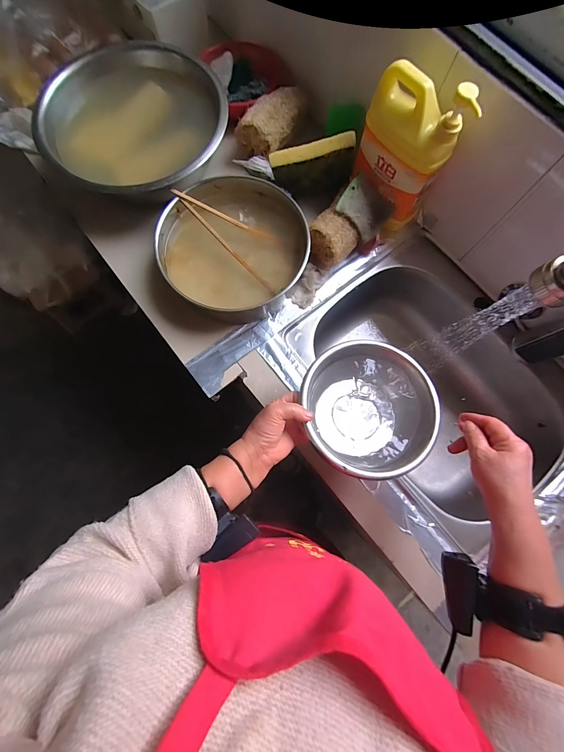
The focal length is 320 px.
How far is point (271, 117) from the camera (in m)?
0.601
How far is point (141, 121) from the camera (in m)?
0.571
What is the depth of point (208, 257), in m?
0.542
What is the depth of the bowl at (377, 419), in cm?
46.2
